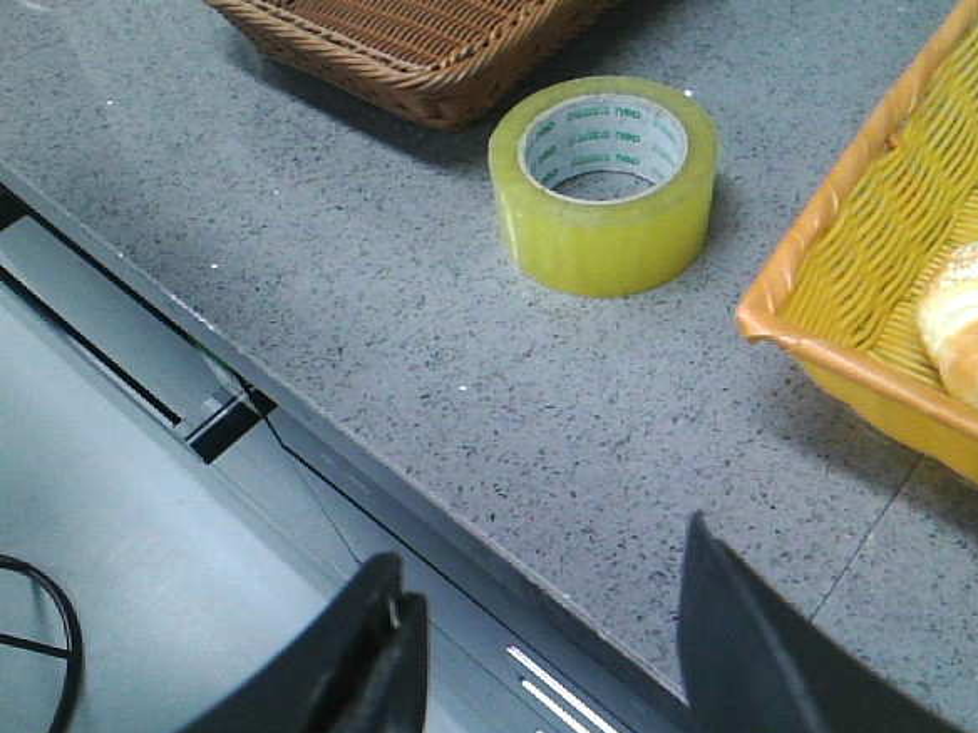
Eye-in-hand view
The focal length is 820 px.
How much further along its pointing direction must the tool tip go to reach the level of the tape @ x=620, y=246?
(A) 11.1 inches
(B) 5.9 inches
A

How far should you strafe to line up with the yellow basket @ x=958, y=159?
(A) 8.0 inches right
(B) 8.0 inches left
A

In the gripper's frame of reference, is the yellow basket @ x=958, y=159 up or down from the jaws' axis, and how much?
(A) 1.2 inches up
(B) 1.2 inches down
A

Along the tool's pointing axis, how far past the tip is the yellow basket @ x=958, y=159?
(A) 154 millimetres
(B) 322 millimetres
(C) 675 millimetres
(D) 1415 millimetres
B

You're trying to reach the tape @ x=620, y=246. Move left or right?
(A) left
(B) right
B

